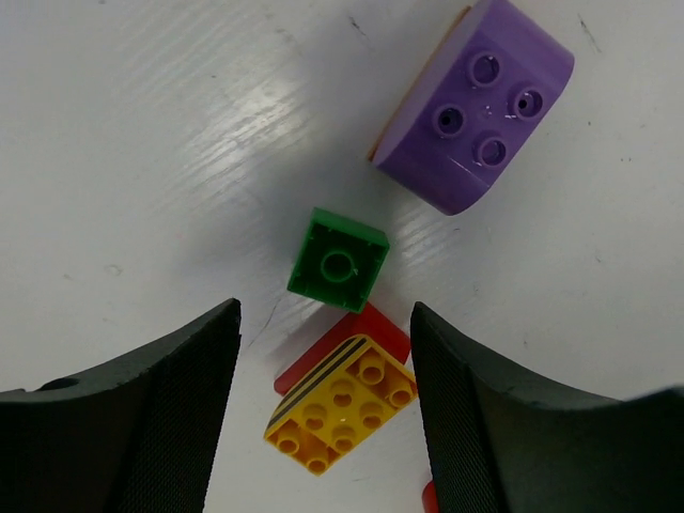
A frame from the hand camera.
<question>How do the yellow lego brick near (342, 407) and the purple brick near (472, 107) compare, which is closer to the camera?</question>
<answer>The purple brick.</answer>
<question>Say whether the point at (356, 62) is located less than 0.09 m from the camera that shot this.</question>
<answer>Nope.</answer>
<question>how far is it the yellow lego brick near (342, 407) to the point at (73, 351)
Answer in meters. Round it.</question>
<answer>0.13 m.</answer>
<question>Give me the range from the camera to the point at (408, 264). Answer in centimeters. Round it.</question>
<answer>19 cm.</answer>
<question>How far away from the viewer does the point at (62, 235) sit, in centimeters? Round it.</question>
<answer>18 cm.</answer>
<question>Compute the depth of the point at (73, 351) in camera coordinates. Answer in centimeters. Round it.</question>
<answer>20 cm.</answer>
